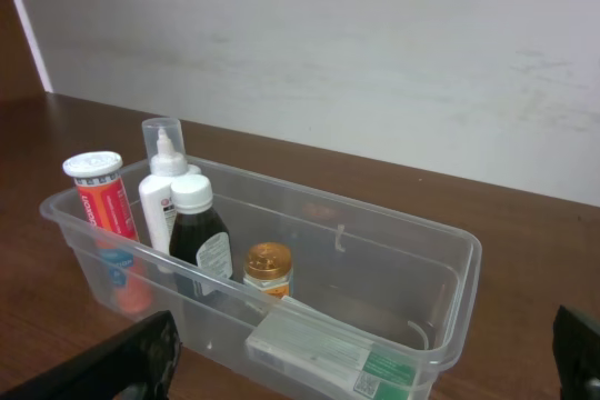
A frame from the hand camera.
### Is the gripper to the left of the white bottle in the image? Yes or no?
no

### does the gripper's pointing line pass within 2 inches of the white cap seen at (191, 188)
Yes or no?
no

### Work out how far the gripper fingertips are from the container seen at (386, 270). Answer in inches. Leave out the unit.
8.6

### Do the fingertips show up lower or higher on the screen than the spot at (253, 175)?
lower

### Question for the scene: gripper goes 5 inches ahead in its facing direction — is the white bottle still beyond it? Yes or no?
yes

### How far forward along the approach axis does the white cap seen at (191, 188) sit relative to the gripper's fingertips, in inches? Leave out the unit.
7.3

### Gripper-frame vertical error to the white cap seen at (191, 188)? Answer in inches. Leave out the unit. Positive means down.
1.5

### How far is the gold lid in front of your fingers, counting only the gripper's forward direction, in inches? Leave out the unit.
7.2

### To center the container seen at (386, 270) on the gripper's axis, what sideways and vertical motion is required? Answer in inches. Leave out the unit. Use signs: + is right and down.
1.1, 4.5

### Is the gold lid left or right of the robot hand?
left

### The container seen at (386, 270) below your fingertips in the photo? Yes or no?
no

